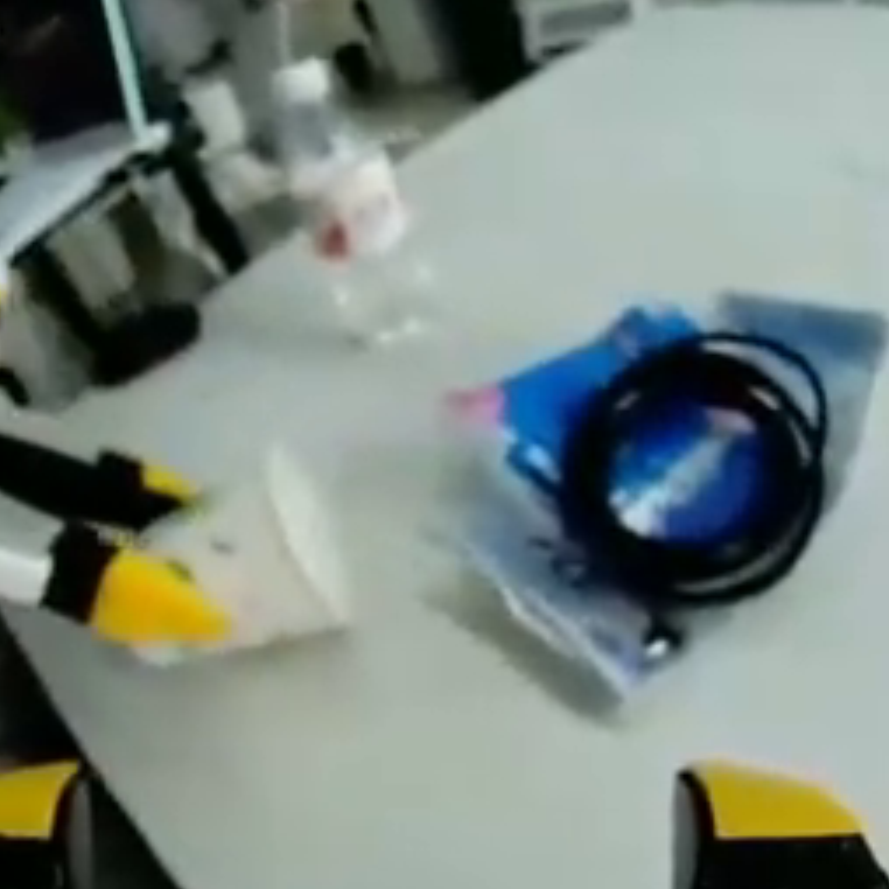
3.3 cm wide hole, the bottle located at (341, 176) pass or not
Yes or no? No
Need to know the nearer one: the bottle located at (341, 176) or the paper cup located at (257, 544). paper cup
